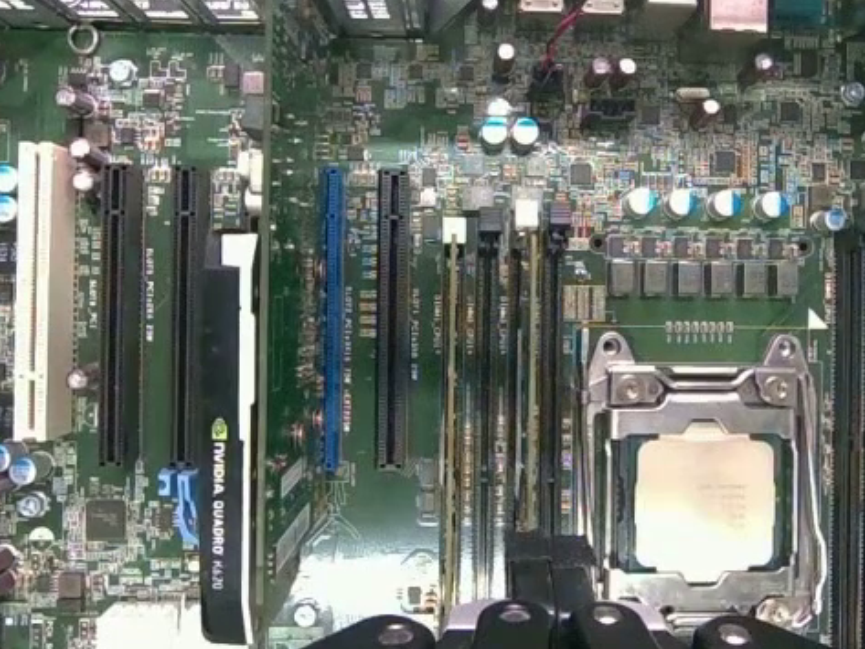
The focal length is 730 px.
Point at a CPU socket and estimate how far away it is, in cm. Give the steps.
Position in the image: (699, 507)
Edge pixels: (588, 477), (818, 480)
Apparent size = √((818 − 588)² + (480 − 477)²) = 230 px
Actual size ≈ 7.3 cm
Distance from the camera = focal length × actual size ÷ apparent size = 730 × 7.3 ÷ 230 = 23.2 cm
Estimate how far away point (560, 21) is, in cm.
21.9
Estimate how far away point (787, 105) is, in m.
0.231
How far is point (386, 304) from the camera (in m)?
0.221
